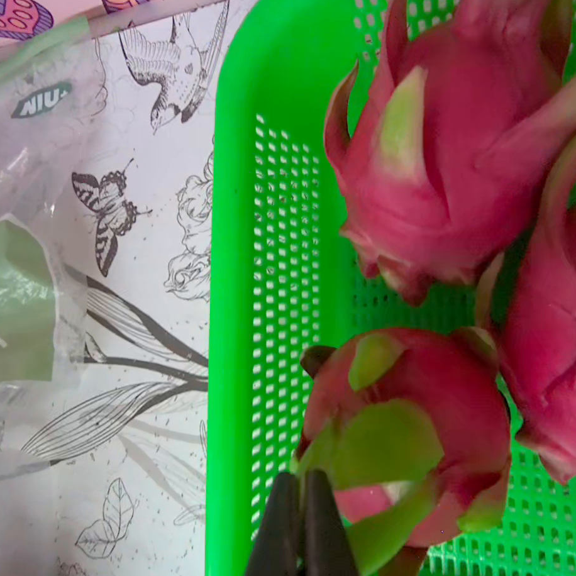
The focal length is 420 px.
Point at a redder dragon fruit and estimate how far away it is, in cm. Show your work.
Position in the image: (470, 117)
Edge pixels: (382, 42), (567, 138)
Apparent size = √((567 - 382)² + (138 - 42)²) = 208 px
Real size ≈ 8.3 cm
Depth = focal length × real size / apparent size = 420 × 8.3 / 208 = 16.8 cm
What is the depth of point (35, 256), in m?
0.311
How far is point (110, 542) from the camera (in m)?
0.329
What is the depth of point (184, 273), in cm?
33.6
